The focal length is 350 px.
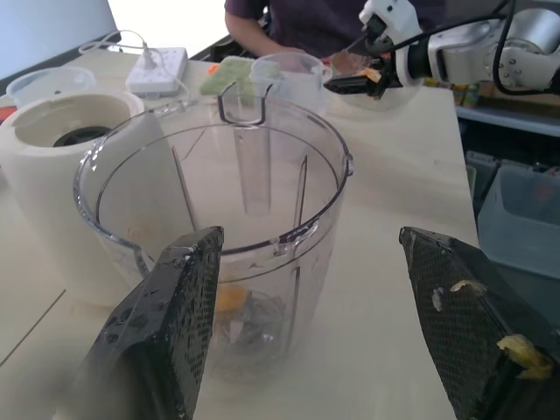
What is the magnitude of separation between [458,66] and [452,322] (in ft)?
1.257

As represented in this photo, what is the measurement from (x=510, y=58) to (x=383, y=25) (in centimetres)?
13.2

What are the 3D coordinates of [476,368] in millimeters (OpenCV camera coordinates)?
(37, 30, 64)

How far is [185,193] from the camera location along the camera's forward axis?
24.2 cm

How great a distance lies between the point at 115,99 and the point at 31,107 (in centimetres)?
6.0

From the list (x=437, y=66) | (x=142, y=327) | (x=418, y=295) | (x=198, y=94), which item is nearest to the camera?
(x=142, y=327)

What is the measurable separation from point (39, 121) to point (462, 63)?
1.316 feet

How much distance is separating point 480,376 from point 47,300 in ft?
1.159

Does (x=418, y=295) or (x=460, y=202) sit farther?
(x=460, y=202)

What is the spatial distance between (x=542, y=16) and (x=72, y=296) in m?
0.505

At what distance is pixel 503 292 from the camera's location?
0.205 ft

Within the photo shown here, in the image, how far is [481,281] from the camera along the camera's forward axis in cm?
6.5

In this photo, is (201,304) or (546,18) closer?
(201,304)

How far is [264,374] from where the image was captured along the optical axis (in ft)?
0.869

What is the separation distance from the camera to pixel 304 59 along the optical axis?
0.452 m

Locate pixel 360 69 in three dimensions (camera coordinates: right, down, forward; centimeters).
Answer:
(10.6, -18.6, 45.3)

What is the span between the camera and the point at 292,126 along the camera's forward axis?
0.684 feet

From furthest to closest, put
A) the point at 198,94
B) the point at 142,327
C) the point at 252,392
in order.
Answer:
the point at 198,94 → the point at 252,392 → the point at 142,327

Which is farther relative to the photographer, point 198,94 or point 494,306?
point 198,94

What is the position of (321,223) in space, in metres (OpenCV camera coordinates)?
(0.016, 0.005, 0.136)

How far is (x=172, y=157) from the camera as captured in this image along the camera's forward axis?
222 millimetres

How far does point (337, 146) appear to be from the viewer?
0.577ft

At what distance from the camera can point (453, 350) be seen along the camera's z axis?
7.2 cm
